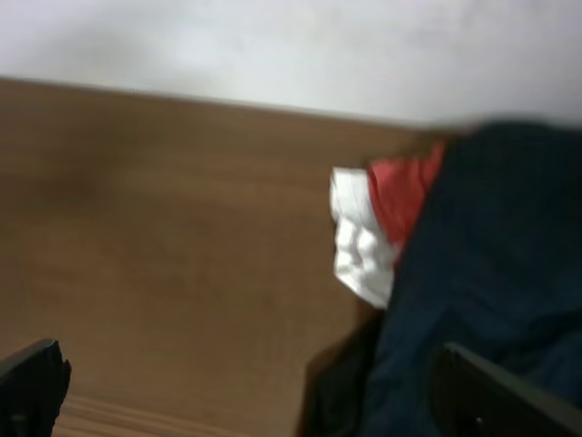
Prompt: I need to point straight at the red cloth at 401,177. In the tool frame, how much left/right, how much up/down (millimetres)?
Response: Right 186mm, then down 83mm.

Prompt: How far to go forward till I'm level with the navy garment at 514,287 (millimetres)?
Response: About 234mm.

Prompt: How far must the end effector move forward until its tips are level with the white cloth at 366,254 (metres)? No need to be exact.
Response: About 0.30m.

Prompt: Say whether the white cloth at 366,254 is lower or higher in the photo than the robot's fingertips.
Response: Higher.

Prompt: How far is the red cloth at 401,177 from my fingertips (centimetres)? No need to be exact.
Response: About 43cm.

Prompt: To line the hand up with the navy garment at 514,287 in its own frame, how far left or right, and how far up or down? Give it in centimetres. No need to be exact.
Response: Right 25cm, then down 14cm.

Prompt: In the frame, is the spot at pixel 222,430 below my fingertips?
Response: Yes.

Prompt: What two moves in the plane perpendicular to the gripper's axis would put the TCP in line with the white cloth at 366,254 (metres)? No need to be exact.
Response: Right 0.13m, then down 0.14m.

